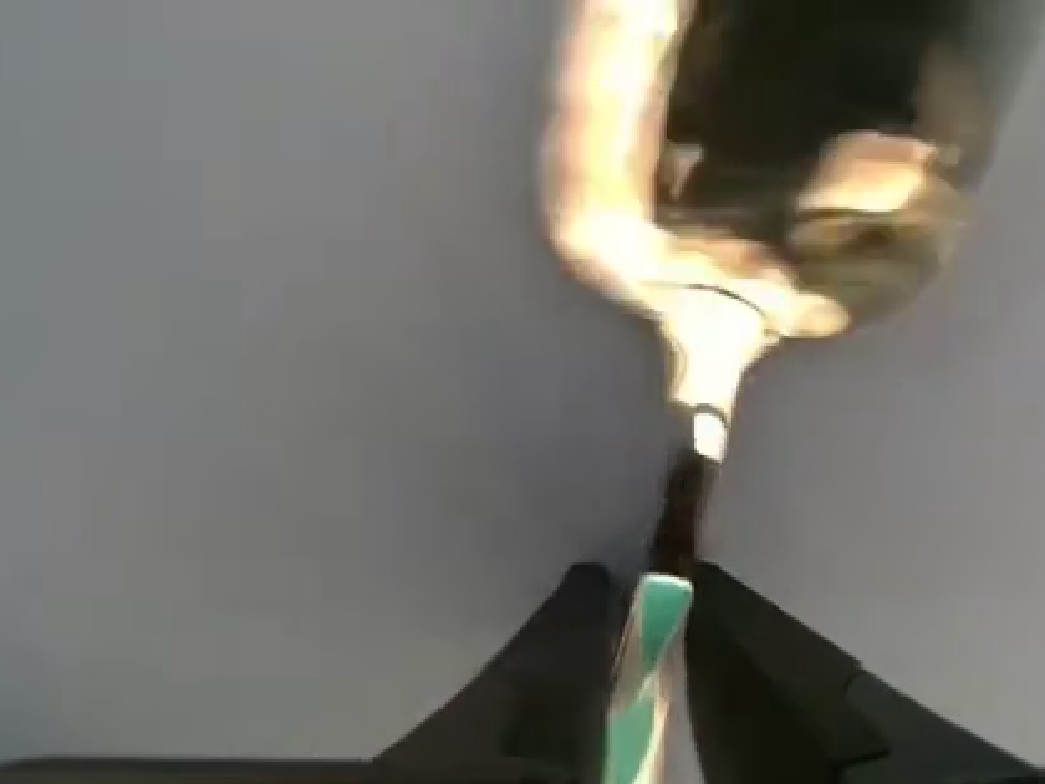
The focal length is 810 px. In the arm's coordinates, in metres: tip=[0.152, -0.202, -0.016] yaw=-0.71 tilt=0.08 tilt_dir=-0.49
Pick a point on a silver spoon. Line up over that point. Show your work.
Silver spoon: at (762, 172)
Where the gripper would land: (641, 596)
Error right in the image ~ 0.007 m
Error up in the image ~ 0.055 m
Image right, in the arm's axes = (cos(yaw), sin(yaw)) = (cos(-0.71), sin(-0.71)) = (0.758, -0.652)
Image up, in the arm's axes = (-sin(yaw), cos(yaw)) = (0.652, 0.758)
Move = error right * image right + error up * image up = 0.007 * (0.758, -0.652) + 0.055 * (0.652, 0.758) = (0.041, 0.037) m
Target = tip + move = (0.152, -0.202) + (0.041, 0.037) = (0.193, -0.165) m
Length of the move = sqrt(0.041**2 + 0.037**2) = 0.055 m
Lined up before moving (within 0.02 m)? 0.055 >= 0.02, so no
